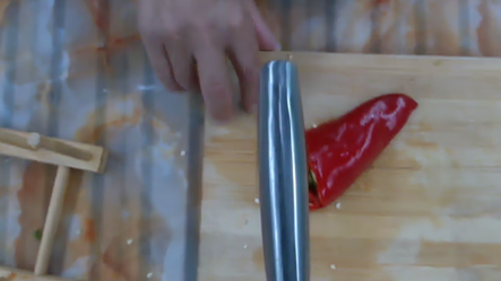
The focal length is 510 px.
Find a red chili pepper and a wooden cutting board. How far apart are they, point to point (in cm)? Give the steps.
Red chili pepper: pixel (347, 142), depth ≈ 40.5 cm
Wooden cutting board: pixel (457, 246), depth ≈ 42.4 cm
Gap across the image ≈ 12.6 cm
Depth gap = 42.4 - 40.5 = 1.9 cm
Straight-line distance = √(gap across the image² + depth gap²) = √(12.6² + 1.9²) = 12.7 cm
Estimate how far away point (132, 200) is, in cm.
44.0
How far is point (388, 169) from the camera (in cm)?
43.1
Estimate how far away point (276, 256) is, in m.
0.154
